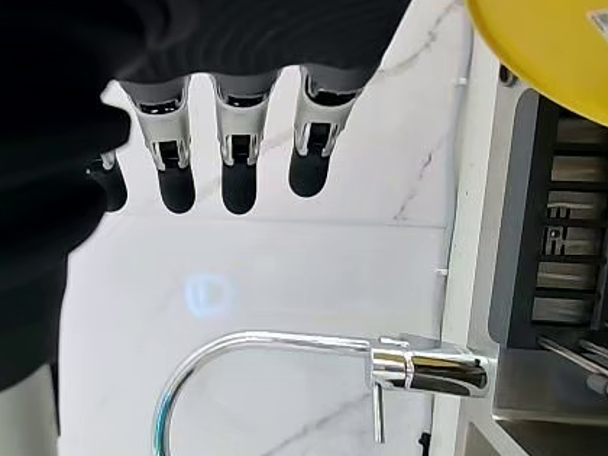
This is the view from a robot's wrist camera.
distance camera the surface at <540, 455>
The depth is 36 cm.

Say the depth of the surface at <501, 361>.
It's 41 cm away.

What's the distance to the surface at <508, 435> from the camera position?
About 38 cm from the camera.

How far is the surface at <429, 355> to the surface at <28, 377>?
My estimate is 42 cm.

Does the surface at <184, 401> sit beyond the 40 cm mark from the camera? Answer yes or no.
yes

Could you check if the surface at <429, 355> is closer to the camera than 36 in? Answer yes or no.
yes

